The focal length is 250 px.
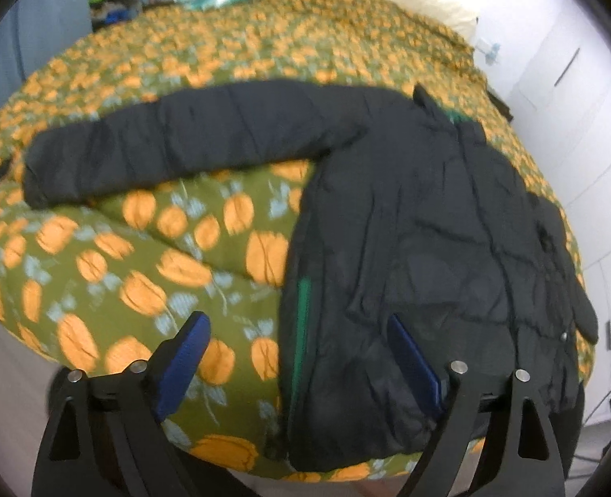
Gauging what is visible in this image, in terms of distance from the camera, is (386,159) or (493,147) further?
(493,147)

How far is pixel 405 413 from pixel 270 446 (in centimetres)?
10.1

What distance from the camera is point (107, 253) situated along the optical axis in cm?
15.6

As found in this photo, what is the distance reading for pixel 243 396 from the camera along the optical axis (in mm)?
148

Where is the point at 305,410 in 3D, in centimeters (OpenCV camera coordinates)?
(0.1, 10.5, 13.7)

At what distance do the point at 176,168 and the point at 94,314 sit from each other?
0.16 m

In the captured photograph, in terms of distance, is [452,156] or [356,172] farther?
[452,156]

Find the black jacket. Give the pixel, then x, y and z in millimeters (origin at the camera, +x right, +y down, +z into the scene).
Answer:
(420, 231), at (126, -19, 252)

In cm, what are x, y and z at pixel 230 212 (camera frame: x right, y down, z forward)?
(-7.1, -3.5, 22.9)

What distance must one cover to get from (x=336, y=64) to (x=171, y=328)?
1.967ft

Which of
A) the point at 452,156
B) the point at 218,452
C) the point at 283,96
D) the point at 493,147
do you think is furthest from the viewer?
the point at 493,147

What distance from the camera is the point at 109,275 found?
0.476 feet

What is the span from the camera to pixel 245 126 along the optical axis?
0.26 meters

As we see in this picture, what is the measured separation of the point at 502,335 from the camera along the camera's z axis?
19.8 centimetres

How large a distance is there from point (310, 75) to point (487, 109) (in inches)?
33.50

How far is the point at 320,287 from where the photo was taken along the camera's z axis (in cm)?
18.5

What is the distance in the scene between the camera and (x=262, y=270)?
21.9 cm

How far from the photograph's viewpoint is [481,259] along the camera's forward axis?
0.821 feet

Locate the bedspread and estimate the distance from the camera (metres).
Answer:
(138, 263), 0.170 metres
